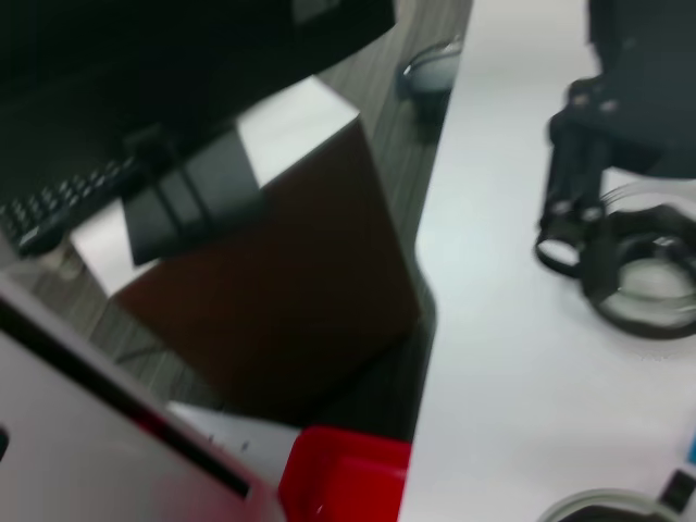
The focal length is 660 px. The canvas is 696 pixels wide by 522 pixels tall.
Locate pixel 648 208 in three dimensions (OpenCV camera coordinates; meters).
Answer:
(0.167, -0.032, 0.378)

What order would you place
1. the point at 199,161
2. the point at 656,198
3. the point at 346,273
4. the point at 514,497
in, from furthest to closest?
1. the point at 346,273
2. the point at 199,161
3. the point at 656,198
4. the point at 514,497

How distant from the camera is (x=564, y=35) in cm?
48.0

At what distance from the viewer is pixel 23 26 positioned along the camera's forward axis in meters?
0.514

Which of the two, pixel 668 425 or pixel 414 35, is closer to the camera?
pixel 668 425

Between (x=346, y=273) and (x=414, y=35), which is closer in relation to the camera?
(x=346, y=273)

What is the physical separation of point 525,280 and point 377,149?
1117 millimetres

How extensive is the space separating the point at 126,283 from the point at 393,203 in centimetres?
73.5

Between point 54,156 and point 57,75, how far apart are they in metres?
0.093

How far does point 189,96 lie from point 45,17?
157 millimetres

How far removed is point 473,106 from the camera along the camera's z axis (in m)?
0.462

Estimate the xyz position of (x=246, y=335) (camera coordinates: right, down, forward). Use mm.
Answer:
(-148, 96, 893)

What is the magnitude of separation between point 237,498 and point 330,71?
1.212 m

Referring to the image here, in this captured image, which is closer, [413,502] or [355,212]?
[413,502]

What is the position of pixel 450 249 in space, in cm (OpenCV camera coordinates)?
(5.8, -0.9, 39.8)

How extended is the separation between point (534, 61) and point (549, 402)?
25.8 centimetres

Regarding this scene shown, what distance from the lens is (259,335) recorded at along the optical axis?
0.910 m

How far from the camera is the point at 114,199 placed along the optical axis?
2.596ft

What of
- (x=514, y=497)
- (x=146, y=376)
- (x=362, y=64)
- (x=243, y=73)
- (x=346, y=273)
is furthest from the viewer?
(x=362, y=64)

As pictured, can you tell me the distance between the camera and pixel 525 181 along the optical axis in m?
0.414

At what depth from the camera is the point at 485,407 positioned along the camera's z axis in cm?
33.8

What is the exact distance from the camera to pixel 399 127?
4.841 feet

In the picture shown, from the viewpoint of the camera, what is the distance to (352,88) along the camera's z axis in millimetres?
1600
